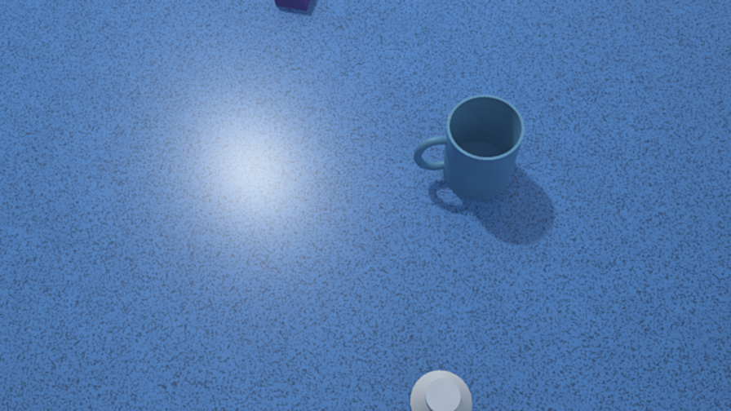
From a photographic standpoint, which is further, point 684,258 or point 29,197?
point 29,197

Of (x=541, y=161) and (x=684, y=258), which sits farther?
(x=541, y=161)

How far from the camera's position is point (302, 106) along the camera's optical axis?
2.664ft

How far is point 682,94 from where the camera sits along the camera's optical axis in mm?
782

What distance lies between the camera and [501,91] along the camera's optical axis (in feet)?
2.630

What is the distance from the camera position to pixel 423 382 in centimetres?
56.6

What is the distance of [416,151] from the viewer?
2.276 ft

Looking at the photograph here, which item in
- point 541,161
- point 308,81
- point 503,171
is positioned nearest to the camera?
point 503,171

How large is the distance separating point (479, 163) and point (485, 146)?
0.372 feet

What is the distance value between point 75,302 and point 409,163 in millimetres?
428

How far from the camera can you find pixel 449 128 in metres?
0.668

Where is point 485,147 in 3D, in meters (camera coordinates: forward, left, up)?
(0.763, -0.149, 0.072)

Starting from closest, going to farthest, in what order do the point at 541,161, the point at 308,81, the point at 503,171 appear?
the point at 503,171 → the point at 541,161 → the point at 308,81

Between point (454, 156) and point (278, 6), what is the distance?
386 mm

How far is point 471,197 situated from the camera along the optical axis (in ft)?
2.407

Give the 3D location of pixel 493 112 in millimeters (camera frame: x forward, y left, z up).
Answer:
(705, -146, 107)

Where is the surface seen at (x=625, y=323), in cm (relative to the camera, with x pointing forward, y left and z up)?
(66.4, -28.1, -12.7)

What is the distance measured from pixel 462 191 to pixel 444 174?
3.4 centimetres

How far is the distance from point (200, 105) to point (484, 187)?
39.3 centimetres

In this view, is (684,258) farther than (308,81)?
No

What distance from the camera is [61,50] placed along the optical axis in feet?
2.886

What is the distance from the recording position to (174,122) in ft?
2.671

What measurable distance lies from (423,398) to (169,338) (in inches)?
12.07
